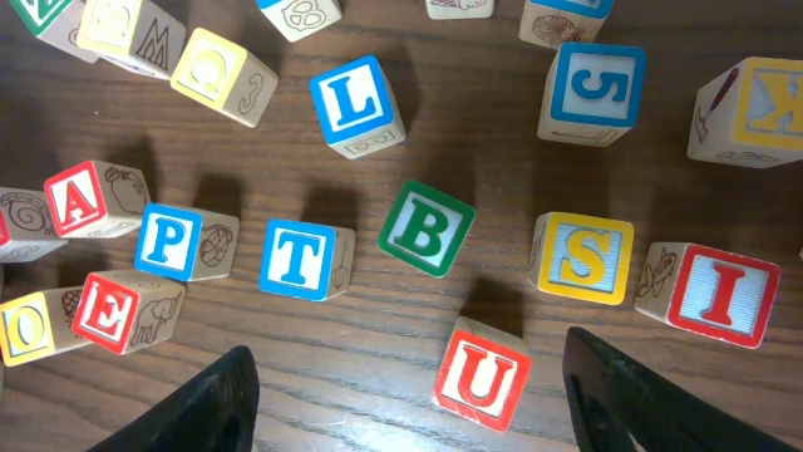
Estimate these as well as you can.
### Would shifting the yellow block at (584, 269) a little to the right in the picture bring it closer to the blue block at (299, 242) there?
no

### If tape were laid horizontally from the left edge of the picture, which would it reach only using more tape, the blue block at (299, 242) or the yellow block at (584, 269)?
the yellow block

